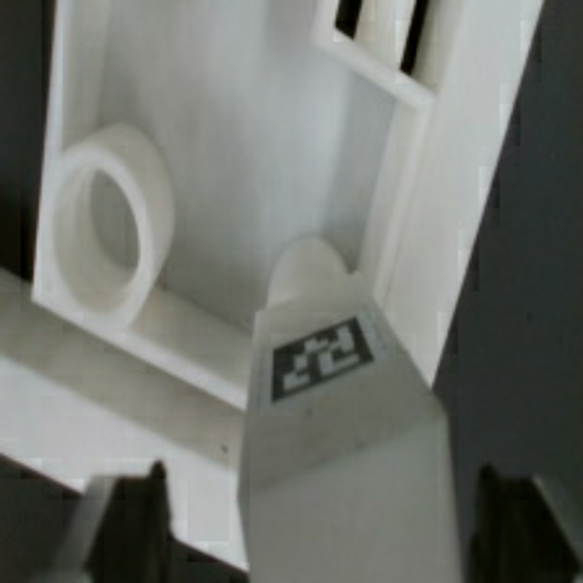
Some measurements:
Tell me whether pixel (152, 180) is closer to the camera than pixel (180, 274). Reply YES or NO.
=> YES
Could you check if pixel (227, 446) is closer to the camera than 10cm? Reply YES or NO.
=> NO
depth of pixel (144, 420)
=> around 14.2cm
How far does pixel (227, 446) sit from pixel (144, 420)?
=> around 2.9cm
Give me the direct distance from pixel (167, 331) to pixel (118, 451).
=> around 2.8cm
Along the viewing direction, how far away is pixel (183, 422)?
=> around 14.8cm
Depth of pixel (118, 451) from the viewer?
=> around 13.8cm
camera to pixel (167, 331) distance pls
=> around 13.6cm
